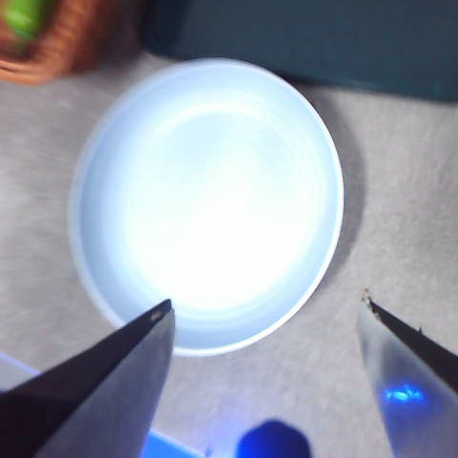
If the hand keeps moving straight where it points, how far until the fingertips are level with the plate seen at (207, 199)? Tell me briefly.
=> Around 18.6cm forward.
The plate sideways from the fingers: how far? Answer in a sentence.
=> It's 4.3cm left.
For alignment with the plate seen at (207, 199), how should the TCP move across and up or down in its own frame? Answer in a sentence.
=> Move the gripper 4.3cm left and 2.2cm down.
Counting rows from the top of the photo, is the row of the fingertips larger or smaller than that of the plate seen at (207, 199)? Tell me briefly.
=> The row number is larger for the fingertips.
